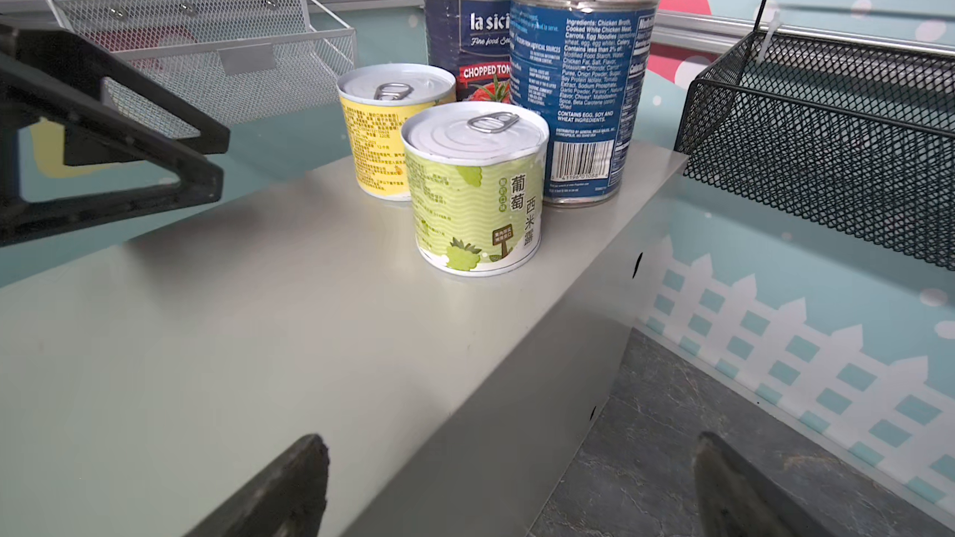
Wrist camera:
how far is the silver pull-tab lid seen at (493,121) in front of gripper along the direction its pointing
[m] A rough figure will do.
0.15
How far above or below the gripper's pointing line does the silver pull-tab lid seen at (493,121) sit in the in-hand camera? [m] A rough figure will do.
up by 0.05
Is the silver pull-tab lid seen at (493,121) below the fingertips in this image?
no
